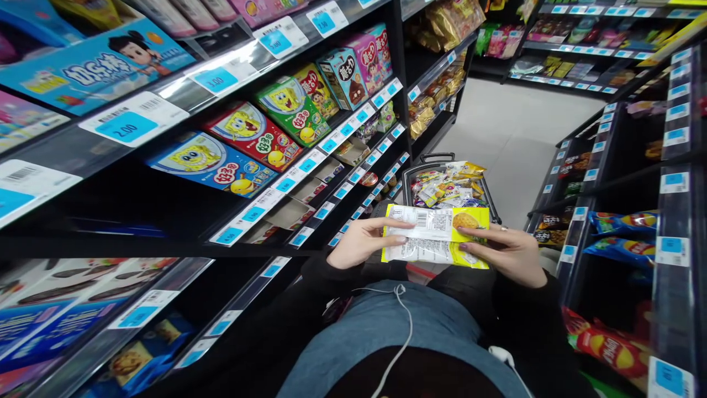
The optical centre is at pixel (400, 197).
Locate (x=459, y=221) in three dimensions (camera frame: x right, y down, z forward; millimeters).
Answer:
(79, 43, 239)

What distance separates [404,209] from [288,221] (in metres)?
0.499

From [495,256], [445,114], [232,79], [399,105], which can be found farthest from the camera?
[445,114]

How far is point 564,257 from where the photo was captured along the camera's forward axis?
638 mm

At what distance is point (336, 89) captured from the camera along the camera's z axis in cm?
43.1

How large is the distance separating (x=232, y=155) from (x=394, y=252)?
0.353m

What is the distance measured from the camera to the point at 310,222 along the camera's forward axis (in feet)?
1.947

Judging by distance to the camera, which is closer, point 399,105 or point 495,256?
point 495,256

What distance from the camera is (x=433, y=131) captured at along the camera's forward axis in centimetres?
147.5

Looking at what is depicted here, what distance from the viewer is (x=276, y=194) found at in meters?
0.405

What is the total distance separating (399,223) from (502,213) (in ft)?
3.833

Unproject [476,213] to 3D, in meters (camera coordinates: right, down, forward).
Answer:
(0.102, 0.029, 0.241)

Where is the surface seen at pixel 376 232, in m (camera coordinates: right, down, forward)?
(-0.036, 0.069, 0.261)

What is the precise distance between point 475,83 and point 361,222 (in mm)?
2289

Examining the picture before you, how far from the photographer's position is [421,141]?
54.68 inches

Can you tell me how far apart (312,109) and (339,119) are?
95 mm

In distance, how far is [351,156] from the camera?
0.691 metres

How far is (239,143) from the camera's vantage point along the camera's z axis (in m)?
0.309

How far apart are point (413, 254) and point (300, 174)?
1.221 feet

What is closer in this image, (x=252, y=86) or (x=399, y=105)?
(x=252, y=86)

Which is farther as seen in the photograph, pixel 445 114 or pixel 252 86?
pixel 445 114

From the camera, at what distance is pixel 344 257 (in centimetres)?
22.5

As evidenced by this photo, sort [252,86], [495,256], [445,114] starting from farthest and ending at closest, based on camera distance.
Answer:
[445,114] > [252,86] > [495,256]
